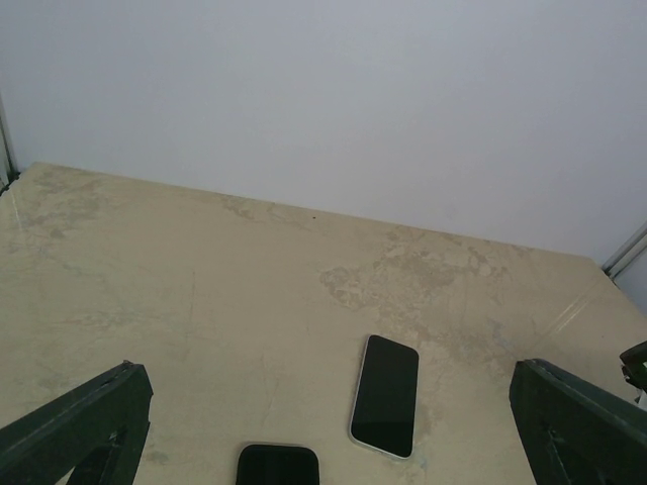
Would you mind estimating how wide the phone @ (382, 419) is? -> 7.0 centimetres.
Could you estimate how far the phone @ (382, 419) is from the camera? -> 43.1 centimetres.
